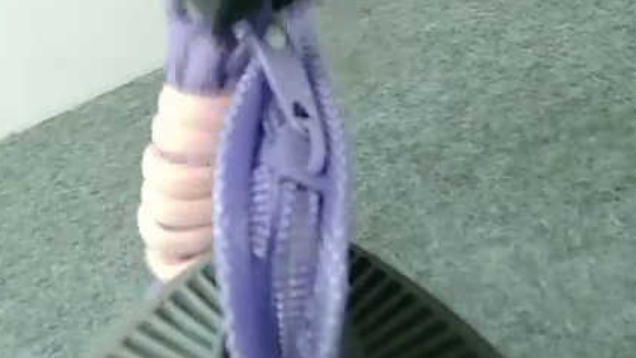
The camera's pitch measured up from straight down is 47 deg.
